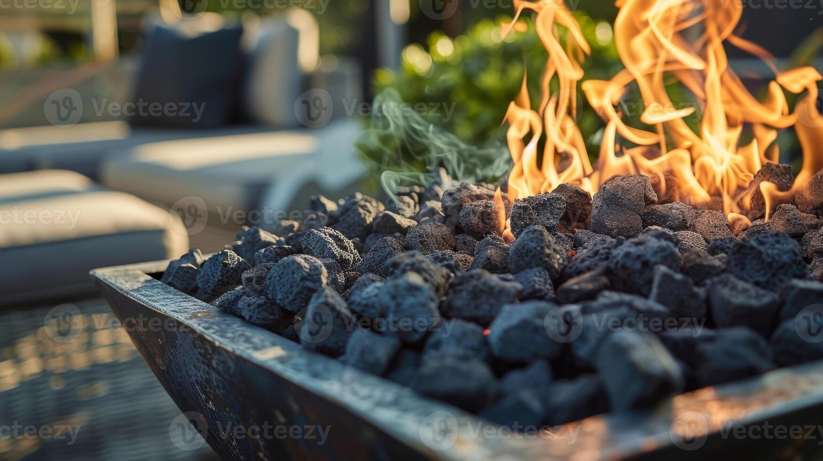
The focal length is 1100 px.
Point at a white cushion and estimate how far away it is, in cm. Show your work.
Location: (235, 166)
Endpoints: (104, 181), (353, 151)
Size in the image = √((353 - 104)² + (181 - 151)²) = 251 px
Physical size ≈ 63.1 cm
Distance = focal length · physical size / size in the image = 1100 · 63.1 / 251 = 276.5 cm
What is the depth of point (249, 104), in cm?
361.1
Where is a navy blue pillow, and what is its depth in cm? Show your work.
Location: (188, 80)
Endpoints: (123, 113), (242, 52)
Size in the image = √((242 - 123)² + (113 - 52)²) = 134 px
Physical size ≈ 42.2 cm
Distance = focal length · physical size / size in the image = 1100 · 42.2 / 134 = 346.4 cm
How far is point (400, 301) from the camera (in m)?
1.420
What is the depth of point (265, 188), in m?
2.564
